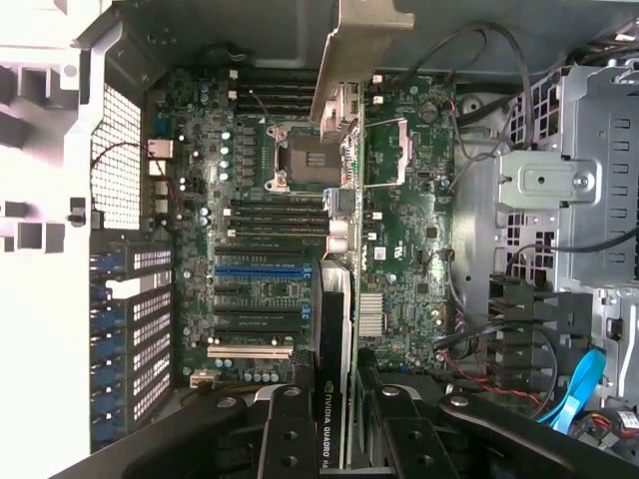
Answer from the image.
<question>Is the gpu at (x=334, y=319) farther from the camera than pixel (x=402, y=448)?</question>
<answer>yes</answer>
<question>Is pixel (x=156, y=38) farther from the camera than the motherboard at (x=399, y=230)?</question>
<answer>no</answer>
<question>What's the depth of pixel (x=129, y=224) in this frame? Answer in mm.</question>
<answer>about 341 mm</answer>
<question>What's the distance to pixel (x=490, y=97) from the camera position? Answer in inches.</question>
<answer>about 17 in</answer>
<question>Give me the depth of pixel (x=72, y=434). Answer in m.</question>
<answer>about 0.25 m</answer>
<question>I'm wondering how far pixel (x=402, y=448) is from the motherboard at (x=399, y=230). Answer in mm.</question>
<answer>about 337 mm</answer>
